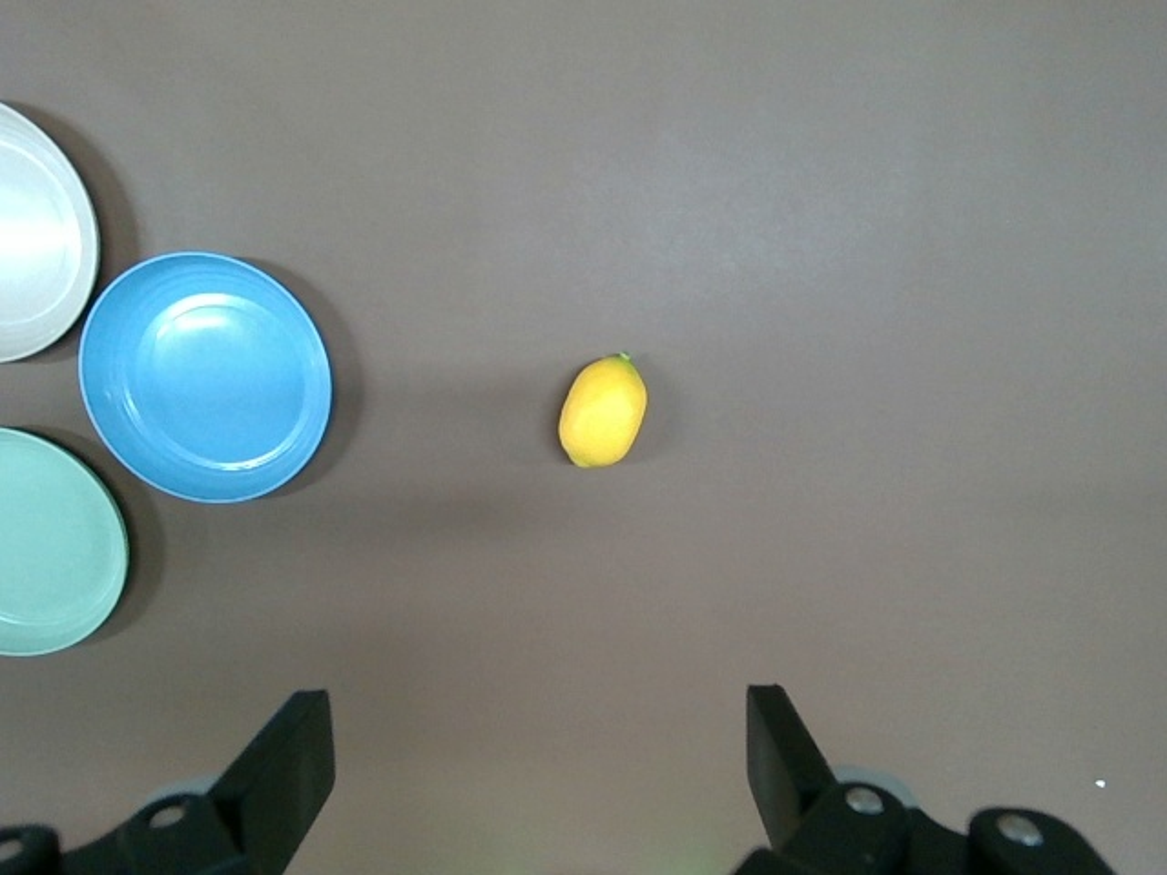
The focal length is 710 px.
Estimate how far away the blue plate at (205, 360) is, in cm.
53.7
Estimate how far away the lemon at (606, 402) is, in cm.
54.2
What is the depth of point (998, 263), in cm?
55.7
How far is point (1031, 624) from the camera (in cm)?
61.7
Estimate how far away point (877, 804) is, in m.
0.102
